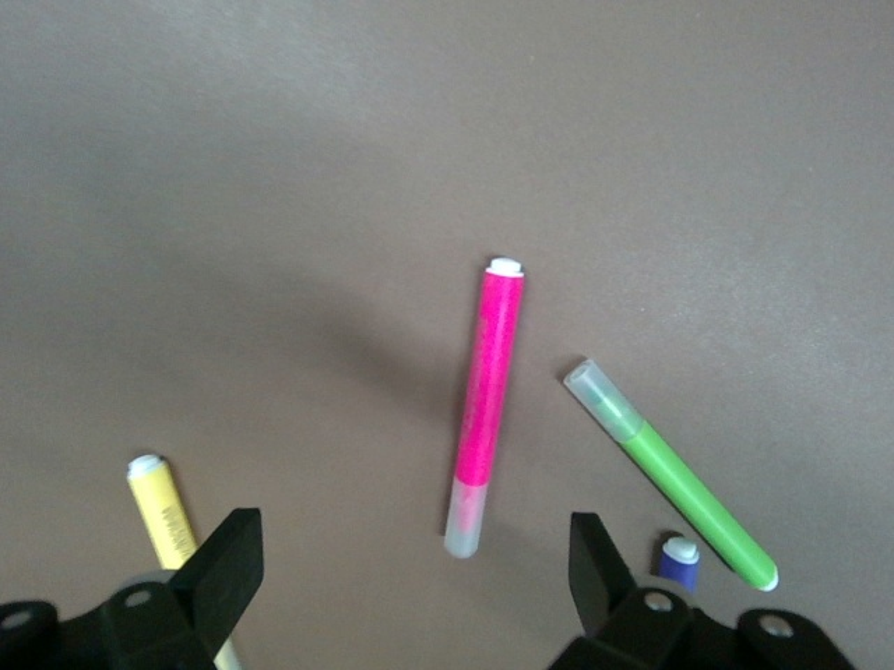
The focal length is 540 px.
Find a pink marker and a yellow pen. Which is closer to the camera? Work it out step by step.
Pink marker: at (488, 405), depth ≈ 22.5 cm
Yellow pen: at (168, 512), depth ≈ 24.8 cm
Depths: 22.5 < 24.8
Answer: pink marker
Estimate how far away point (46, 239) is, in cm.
23.4
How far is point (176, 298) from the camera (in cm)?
23.5
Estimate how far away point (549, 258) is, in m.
0.221
